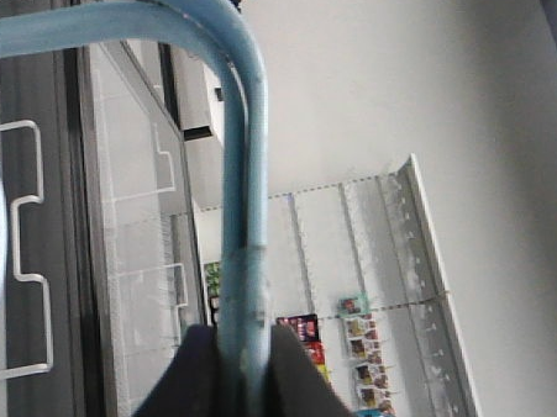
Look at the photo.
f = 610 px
depth check: the spot at [53, 26] vs the spot at [245, 268], which is farther
1) the spot at [53, 26] 2) the spot at [245, 268]
Answer:
1
Is the spot at [75, 363] at a shallower depth than the spot at [287, 352]?
1) Yes 2) No
Answer:
2
In this picture, how far from the camera is the spot at [263, 339]?
1) 10.4 centimeters 2) 20.6 centimeters
Answer:
1
Length of the straight line joining the spot at [53, 26] and the spot at [287, 352]?
1) 9.0 centimeters 2) 4.7 centimeters
Answer:
1
Report the depth value at the spot at [219, 339].
1) 47.9 centimeters 2) 10.3 centimeters 3) 22.2 centimeters
Answer:
2
How far would I have to move to get from the spot at [219, 339] to the spot at [75, 363] in a straight line?
1) 376.4 centimeters 2) 216.5 centimeters 3) 124.6 centimeters 4) 71.7 centimeters
Answer:
4
Along the viewing direction, how far away is the spot at [261, 284]?
1) 10.5 centimeters 2) 30.5 centimeters 3) 17.9 centimeters
Answer:
1
Next, the distance between the spot at [261, 284] and the spot at [245, 268]. Measure in cm.
Answer:
0.4 centimeters
